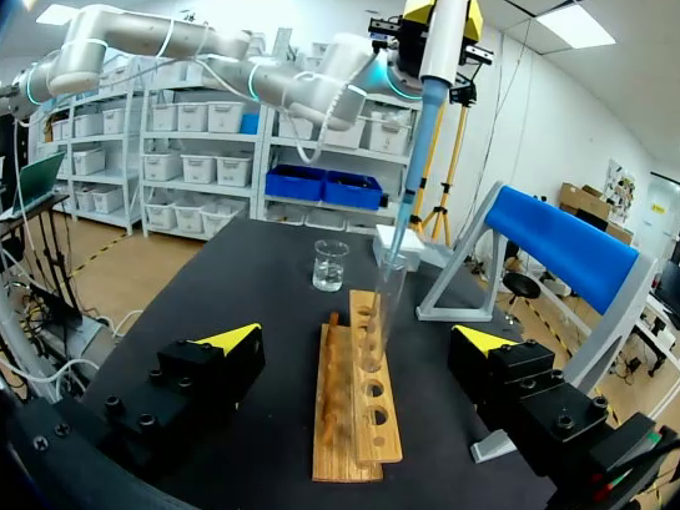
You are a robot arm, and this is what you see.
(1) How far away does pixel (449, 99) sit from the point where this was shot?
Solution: About 180.0 cm
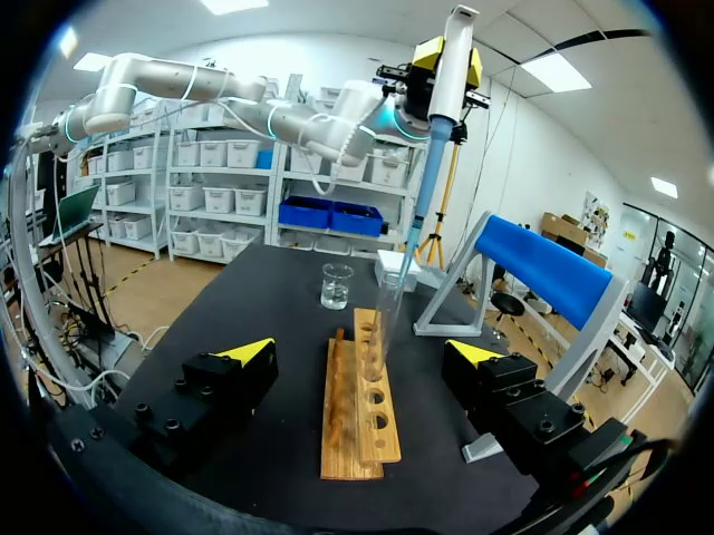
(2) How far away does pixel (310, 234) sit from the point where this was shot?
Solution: About 220.5 cm
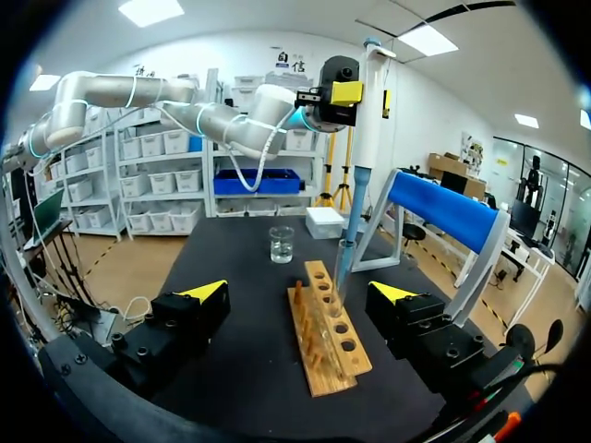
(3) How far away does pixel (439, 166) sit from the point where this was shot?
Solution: About 251.7 cm
